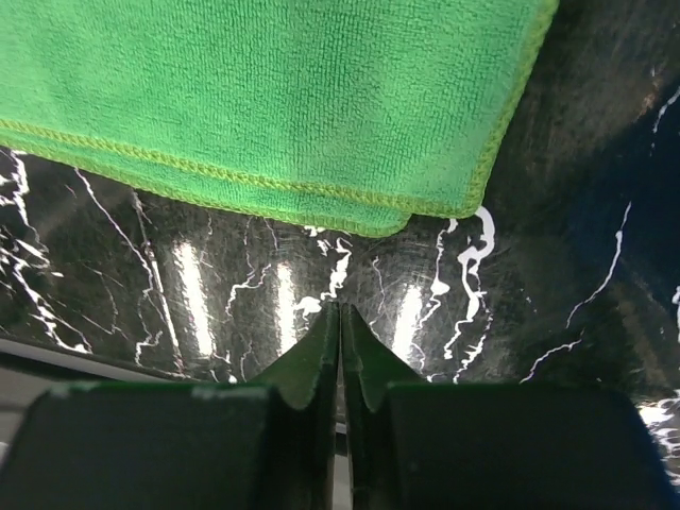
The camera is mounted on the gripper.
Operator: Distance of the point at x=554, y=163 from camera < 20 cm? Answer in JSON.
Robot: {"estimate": true}
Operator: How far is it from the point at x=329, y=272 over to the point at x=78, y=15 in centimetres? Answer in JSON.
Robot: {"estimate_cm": 11.9}
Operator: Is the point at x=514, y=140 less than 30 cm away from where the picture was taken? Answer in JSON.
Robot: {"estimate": true}
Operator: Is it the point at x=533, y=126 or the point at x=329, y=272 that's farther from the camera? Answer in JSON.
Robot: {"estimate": "point at x=329, y=272"}
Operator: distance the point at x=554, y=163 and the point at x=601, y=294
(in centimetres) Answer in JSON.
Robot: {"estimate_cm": 5.6}
